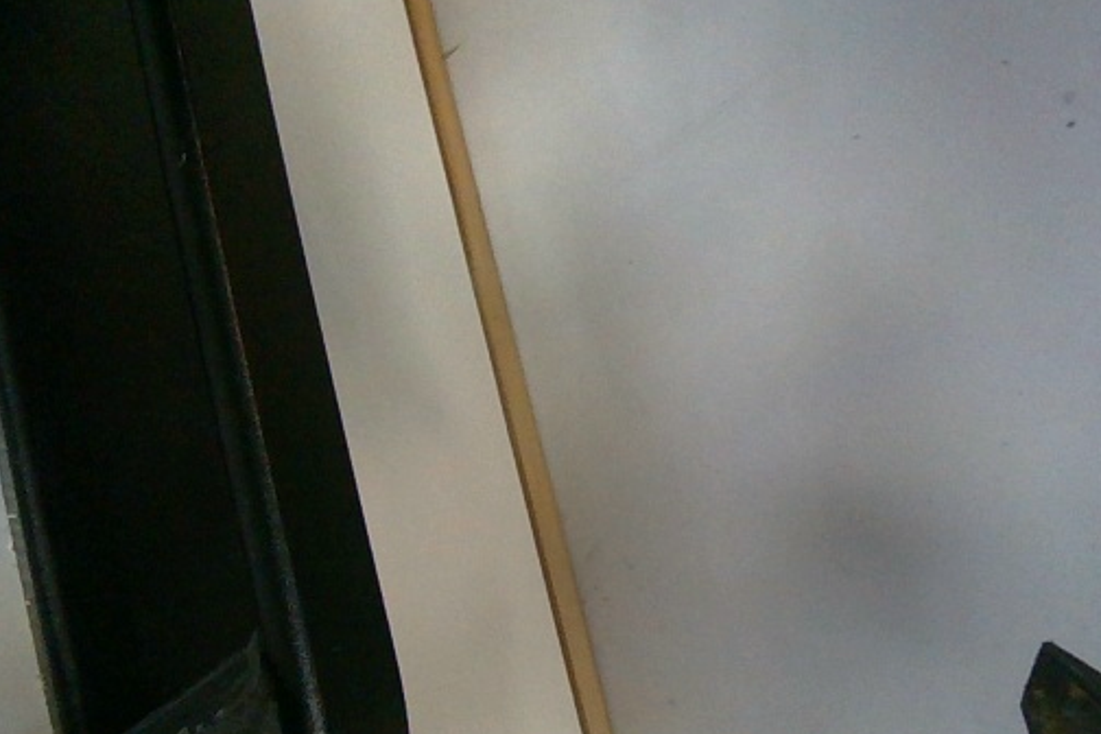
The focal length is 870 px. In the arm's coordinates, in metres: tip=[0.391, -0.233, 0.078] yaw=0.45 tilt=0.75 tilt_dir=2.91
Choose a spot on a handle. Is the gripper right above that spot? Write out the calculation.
Handle: pixel (206, 396)
Spot straight below the gripper: (941, 546)
Gap right in the picture ≈ -0.035 m
Gap up in the picture ≈ 0.030 m
Picture right, in the arm's axes = (cos(yaw), sin(yaw)) = (cos(0.45), sin(0.45)) = (0.900, 0.435)
Picture up, in the arm's axes = (-sin(yaw), cos(yaw)) = (-0.435, 0.900)
Move = gap right * picture right + gap up * picture up = -0.035 * (0.900, 0.435) + 0.030 * (-0.435, 0.900) = (-0.045, 0.012) m
Goal = tip + move = (0.391, -0.233) + (-0.045, 0.012) = (0.346, -0.221) m
Length of the move = sqrt((-0.045)^2 + 0.012^2) = 0.047 m
Lined up (within 0.02 m)? 0.047 >= 0.02, so no
